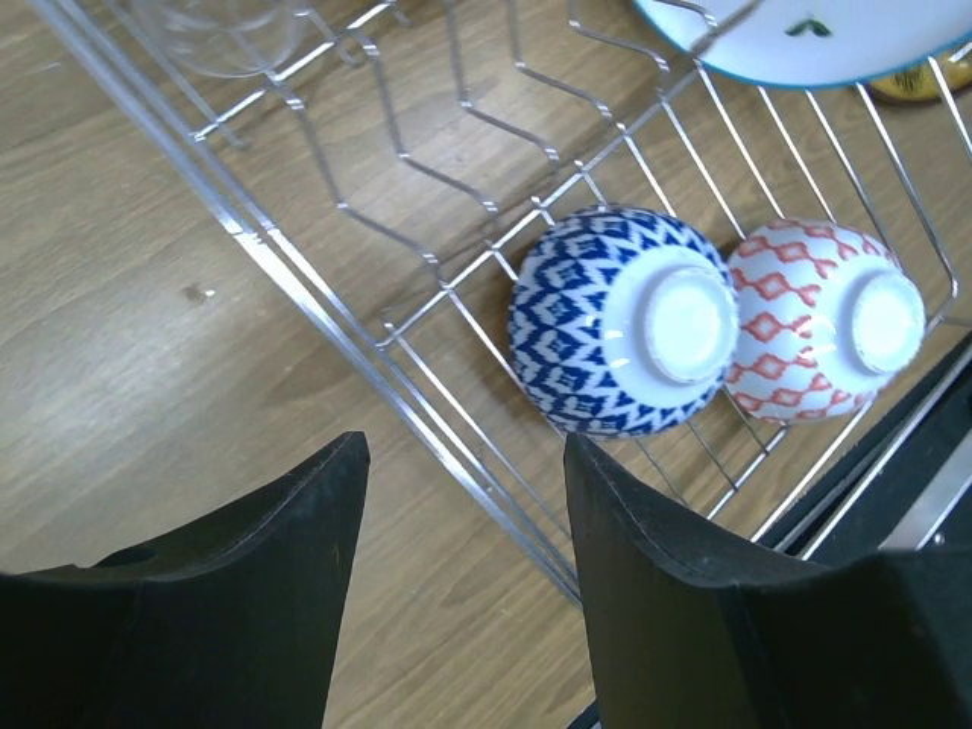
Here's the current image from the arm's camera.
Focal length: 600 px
Looking at the picture, is the pink-patterned bowl seen at x=831, y=315 to the right or to the left of the fingertips?
Right.
In this image, should the gripper shift left or right to narrow the gap between itself and the dish rack seen at x=662, y=135?
Right.
Answer down or up: on screen, which way is the pink-patterned bowl seen at x=831, y=315 from the dish rack seen at x=662, y=135?
Down.
